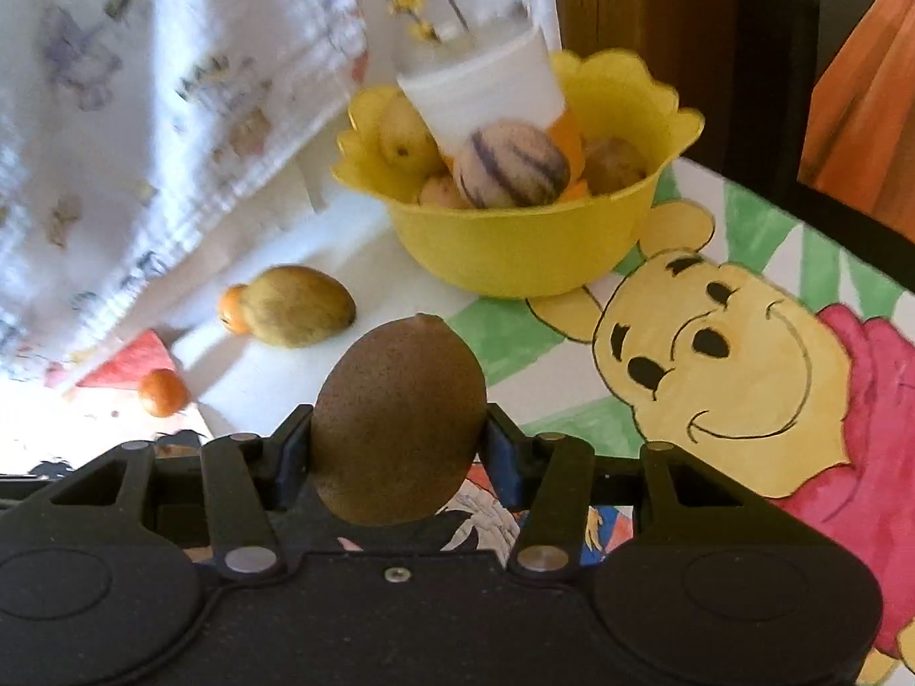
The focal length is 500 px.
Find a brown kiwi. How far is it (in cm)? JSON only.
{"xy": [400, 423], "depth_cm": 11.2}
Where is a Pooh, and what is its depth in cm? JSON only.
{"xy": [718, 363], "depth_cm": 23.0}
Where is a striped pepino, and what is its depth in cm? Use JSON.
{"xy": [510, 164], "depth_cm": 19.8}
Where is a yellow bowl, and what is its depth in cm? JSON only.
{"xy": [525, 256], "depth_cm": 23.9}
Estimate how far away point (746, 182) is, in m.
0.486
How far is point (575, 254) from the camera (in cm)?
23.9
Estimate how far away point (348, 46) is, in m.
0.297
